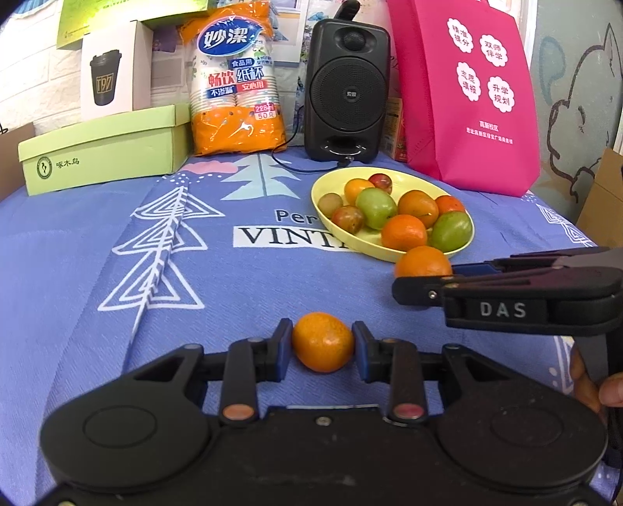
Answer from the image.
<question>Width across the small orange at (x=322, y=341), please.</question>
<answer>3.3cm</answer>
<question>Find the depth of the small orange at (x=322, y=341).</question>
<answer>13.3cm</answer>
